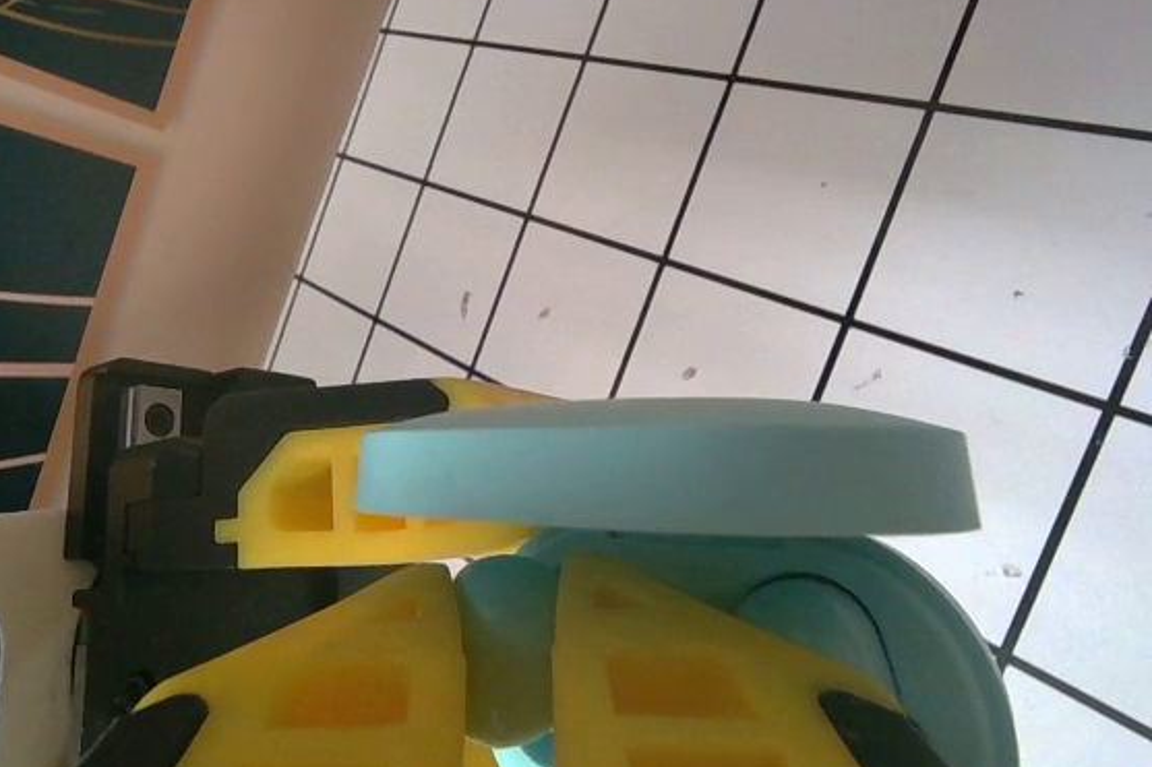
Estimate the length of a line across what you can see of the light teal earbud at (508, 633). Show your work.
True span ≈ 1.9 cm
Edge pixels: (508, 561), (508, 745)
Span in the image = 745 - 561 = 184 px
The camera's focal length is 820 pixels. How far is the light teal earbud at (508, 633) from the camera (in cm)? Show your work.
Depth = focal length * true span / span in the image = 820 * 1.9 / 184 = 8.5 cm
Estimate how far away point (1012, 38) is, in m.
0.337
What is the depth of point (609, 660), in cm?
6.8
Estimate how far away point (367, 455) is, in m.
0.082
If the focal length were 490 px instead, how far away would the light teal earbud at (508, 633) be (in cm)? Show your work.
Depth = focal length * true span / span in the image = 490 * 1.9 / 184 = 5.1 cm
